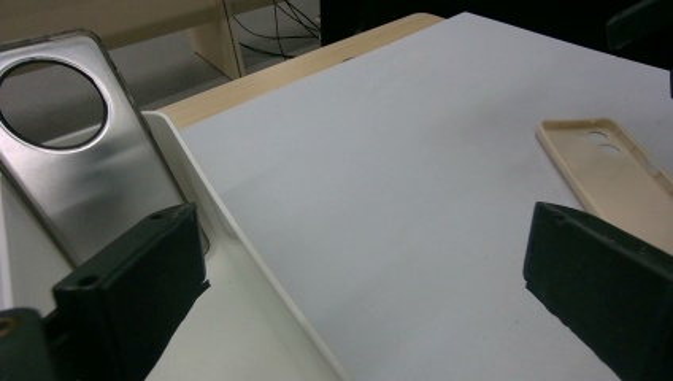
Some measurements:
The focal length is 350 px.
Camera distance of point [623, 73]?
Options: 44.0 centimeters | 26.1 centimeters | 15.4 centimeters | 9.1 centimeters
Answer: 44.0 centimeters
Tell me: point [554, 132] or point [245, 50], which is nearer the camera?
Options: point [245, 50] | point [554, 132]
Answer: point [554, 132]
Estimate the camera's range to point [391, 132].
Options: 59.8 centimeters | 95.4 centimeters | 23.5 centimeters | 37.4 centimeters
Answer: 37.4 centimeters
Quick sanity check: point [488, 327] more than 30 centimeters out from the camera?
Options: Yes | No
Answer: No
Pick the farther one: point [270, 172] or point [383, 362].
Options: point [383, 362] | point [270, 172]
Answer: point [270, 172]
